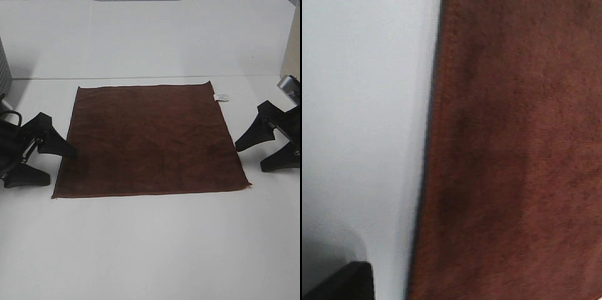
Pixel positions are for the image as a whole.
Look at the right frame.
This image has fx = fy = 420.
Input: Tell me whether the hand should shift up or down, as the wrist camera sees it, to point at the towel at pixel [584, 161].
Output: Up.
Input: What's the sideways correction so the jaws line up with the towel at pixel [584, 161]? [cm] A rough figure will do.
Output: Right 4 centimeters.
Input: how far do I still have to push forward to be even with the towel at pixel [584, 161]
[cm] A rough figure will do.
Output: About 8 centimeters.
